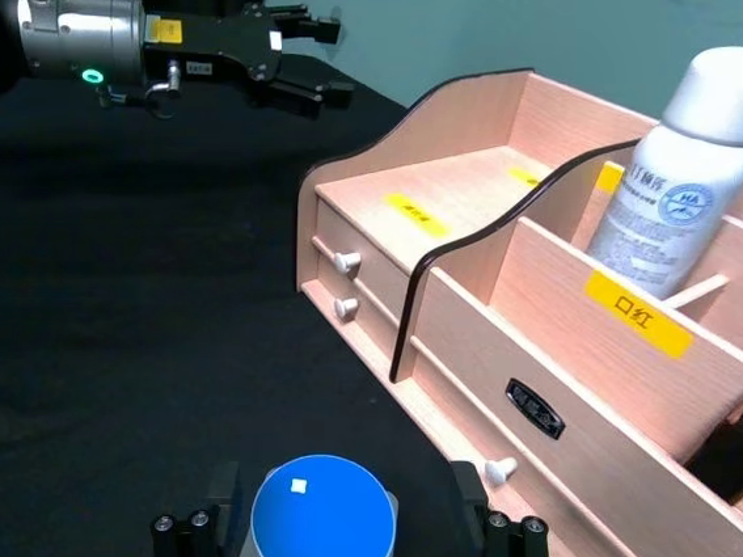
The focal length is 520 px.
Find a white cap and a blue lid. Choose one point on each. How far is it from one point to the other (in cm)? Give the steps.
White cap: pixel (704, 110), depth: about 19.5 cm
Blue lid: pixel (321, 514), depth: about 19.1 cm
Difference across the image: about 21.1 cm
Depth difference = 19.5 - 19.1 = 0.4 cm
Distance = sqrt(difference across the image^2 + depth difference^2) = sqrt(21.1^2 + 0.4^2) = 21.1 cm
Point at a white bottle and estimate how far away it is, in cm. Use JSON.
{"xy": [683, 177], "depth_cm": 20.5}
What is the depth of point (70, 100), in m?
0.625
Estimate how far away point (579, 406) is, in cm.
19.7
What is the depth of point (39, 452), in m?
0.267
